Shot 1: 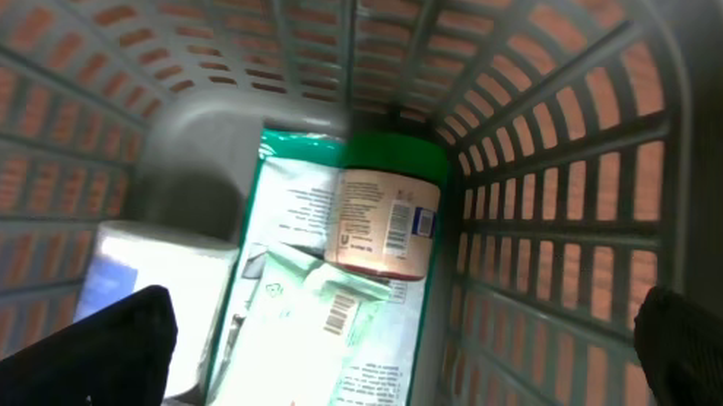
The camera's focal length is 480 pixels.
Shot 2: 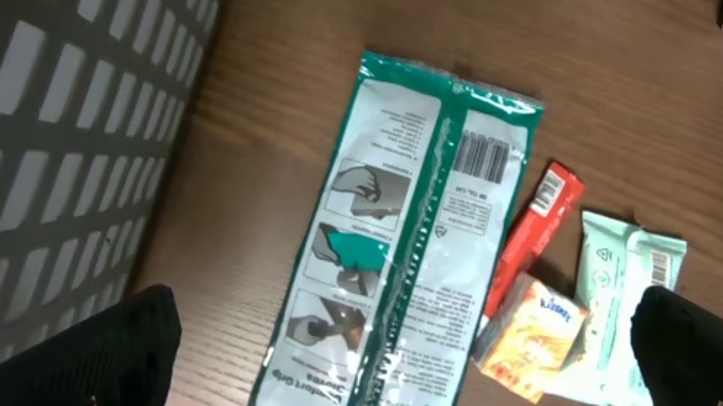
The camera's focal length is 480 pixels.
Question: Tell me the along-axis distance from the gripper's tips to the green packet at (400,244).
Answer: 19.4 centimeters more.

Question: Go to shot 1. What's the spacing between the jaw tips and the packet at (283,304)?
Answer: 23.2 centimeters.

